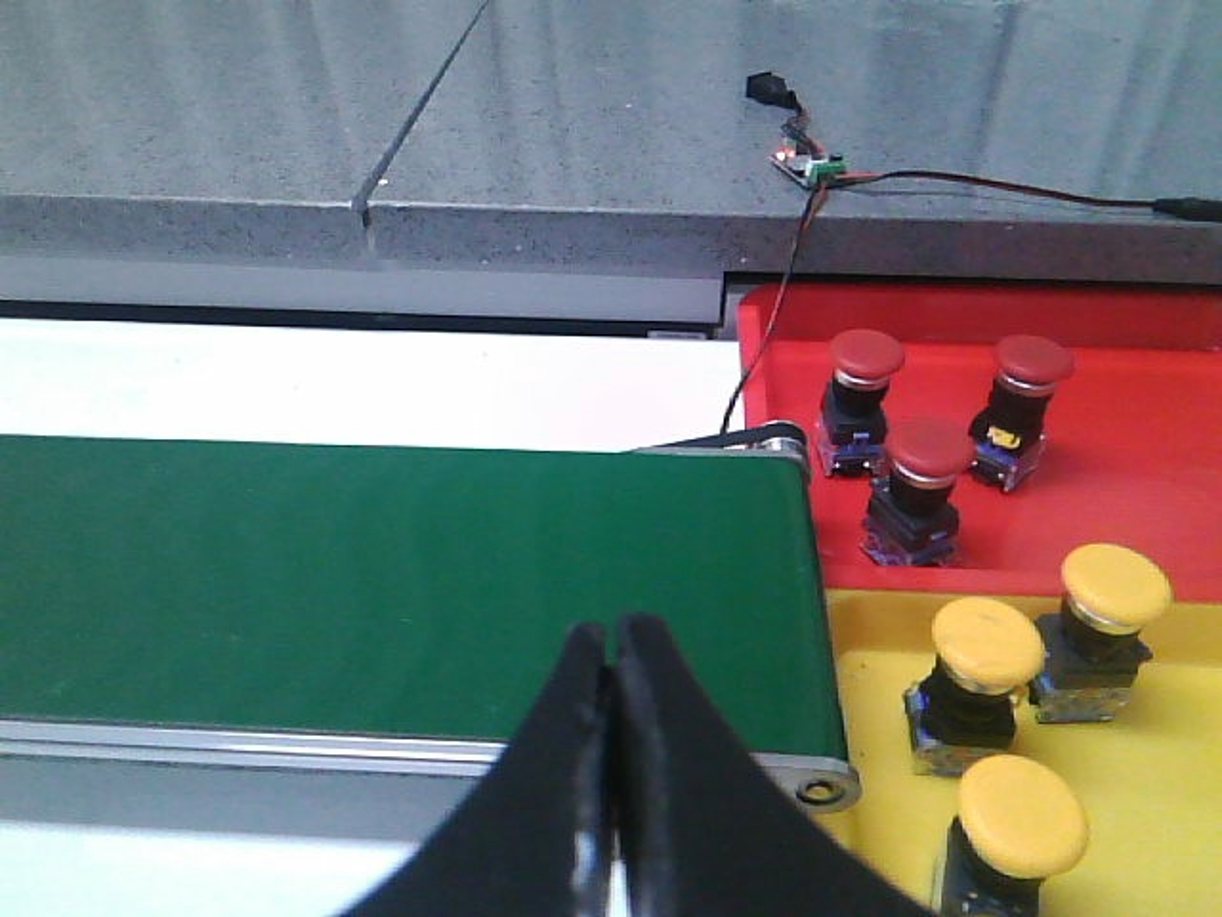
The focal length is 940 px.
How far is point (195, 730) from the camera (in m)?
0.323
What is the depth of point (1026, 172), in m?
0.586
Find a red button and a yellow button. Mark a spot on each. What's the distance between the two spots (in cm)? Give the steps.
Red button: at (867, 354), depth ≈ 47.0 cm
Yellow button: at (1020, 812), depth ≈ 28.8 cm
Offset in the image plane ≈ 15.5 cm
Depth offset = 47.0 - 28.8 = 18.2 cm
Straight-line distance = √(offset in the image plane² + depth offset²) = √(15.5² + 18.2²) = 23.9 cm
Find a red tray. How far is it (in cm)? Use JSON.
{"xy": [1131, 469], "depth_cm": 51.2}
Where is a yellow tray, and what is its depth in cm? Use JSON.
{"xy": [1142, 772], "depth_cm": 37.8}
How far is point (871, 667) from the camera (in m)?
0.418
